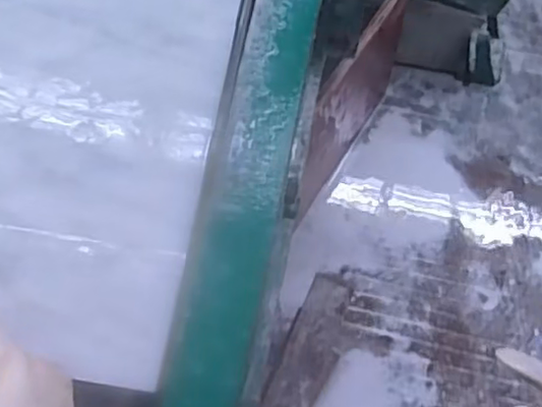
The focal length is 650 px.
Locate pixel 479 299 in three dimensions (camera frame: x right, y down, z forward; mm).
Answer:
(392, 177, 1231)

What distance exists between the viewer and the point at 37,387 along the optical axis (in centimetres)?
43.5

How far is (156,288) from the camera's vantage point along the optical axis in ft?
1.715

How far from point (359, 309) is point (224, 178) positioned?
752mm

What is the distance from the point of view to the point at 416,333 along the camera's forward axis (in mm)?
1228

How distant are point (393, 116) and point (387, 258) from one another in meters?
0.292

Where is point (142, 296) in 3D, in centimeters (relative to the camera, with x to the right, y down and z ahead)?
(-9.8, 6.9, 52.0)

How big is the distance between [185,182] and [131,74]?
109mm

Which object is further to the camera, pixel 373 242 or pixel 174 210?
pixel 373 242

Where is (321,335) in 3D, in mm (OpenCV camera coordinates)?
(83, 205, 1066)

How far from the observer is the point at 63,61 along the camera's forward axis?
56.8cm

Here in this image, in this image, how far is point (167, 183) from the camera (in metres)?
0.539

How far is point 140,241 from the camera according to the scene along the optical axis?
53.2cm

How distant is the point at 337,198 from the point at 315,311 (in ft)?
0.897

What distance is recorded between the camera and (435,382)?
1203mm

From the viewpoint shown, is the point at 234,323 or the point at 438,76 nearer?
the point at 234,323

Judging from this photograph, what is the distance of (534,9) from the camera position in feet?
4.490

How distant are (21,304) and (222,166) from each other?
185mm

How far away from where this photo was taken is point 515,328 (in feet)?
3.983

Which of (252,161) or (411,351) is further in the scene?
(411,351)

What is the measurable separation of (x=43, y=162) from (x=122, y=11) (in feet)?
0.489
